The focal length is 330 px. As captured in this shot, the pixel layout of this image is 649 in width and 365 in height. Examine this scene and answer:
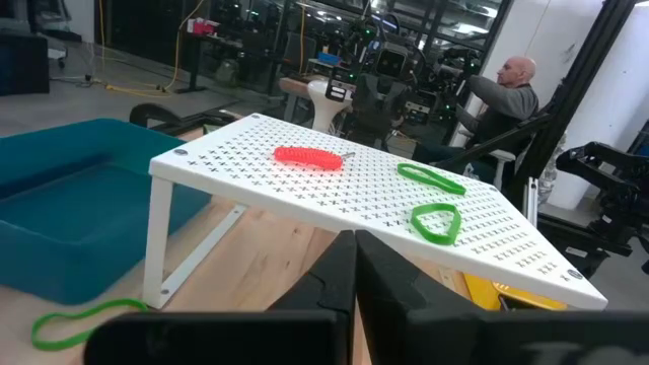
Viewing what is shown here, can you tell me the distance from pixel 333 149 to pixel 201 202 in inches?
7.54

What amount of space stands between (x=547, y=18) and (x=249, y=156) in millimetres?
3370

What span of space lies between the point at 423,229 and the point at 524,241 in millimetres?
100

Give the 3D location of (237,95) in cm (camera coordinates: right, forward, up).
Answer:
(-118.5, 437.5, 120.2)

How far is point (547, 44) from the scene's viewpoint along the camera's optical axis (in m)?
2.756

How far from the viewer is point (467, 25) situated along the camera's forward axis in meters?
3.084

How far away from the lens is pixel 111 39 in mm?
4504

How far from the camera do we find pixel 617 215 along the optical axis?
0.730 meters

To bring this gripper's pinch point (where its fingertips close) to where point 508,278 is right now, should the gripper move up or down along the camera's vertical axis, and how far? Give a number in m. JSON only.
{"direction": "down", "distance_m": 0.042}

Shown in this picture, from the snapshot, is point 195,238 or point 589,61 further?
point 589,61

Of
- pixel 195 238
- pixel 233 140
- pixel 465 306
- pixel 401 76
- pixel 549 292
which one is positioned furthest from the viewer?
pixel 401 76

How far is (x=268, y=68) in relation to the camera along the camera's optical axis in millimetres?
4223

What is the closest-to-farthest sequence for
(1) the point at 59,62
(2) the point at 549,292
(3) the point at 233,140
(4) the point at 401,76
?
(2) the point at 549,292 → (3) the point at 233,140 → (4) the point at 401,76 → (1) the point at 59,62

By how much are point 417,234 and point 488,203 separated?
0.142m

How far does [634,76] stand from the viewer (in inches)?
103.03

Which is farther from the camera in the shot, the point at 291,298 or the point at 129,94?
the point at 129,94

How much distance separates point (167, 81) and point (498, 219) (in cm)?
500.1

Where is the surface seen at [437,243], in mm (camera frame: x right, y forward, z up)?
(75, 222, -39)

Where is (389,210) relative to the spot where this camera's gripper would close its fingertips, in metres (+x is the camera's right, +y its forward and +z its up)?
(0.038, 0.141, 0.000)

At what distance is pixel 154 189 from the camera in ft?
0.766

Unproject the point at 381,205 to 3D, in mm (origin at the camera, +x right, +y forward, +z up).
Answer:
(43, 255, -15)

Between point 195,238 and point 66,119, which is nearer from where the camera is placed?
point 195,238

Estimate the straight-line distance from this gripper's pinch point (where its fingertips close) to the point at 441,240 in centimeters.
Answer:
13.3

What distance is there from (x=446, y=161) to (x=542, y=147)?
0.195m

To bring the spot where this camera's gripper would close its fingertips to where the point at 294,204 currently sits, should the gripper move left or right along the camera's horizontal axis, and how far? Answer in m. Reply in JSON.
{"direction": "left", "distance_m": 0.032}

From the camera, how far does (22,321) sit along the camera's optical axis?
238 mm

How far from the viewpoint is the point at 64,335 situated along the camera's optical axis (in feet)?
0.775
